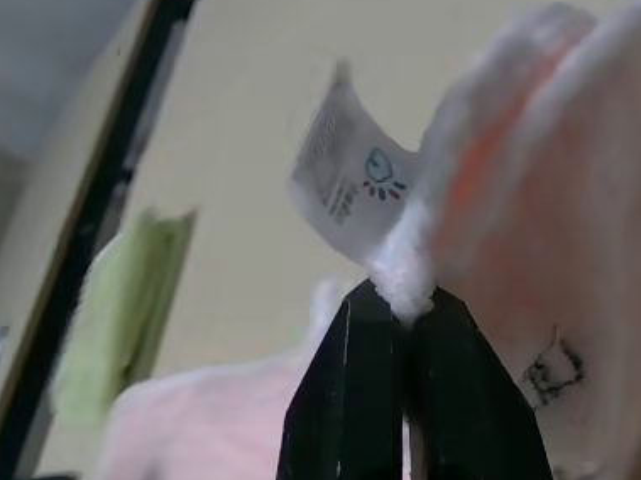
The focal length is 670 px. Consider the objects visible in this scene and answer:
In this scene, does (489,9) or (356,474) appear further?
(489,9)

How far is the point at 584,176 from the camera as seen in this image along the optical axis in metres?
0.129

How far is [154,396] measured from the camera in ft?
1.510

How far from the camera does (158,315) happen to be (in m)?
0.543

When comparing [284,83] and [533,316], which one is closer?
[533,316]

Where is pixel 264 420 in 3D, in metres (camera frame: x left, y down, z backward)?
(0.027, 0.089, -0.325)

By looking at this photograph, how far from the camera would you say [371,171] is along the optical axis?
0.119 meters

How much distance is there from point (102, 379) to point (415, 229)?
0.452 m

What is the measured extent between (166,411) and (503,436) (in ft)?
1.272

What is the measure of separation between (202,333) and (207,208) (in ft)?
0.440

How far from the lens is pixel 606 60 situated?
0.124m

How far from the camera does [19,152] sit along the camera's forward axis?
2.411m

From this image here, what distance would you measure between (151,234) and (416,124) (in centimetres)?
30.9

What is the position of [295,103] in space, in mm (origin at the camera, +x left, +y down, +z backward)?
(18, -96, -471)

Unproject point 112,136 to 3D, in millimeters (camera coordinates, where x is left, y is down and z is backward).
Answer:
(407, -203, -1305)

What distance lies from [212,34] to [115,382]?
1.512ft

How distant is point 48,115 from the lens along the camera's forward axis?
2.326 m

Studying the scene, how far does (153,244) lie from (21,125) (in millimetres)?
2058

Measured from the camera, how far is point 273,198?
438 millimetres

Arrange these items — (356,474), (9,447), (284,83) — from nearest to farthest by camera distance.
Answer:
1. (356,474)
2. (284,83)
3. (9,447)

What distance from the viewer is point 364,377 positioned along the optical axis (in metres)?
0.092

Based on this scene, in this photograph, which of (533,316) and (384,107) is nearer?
(533,316)

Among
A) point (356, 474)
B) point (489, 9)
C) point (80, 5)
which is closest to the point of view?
point (356, 474)
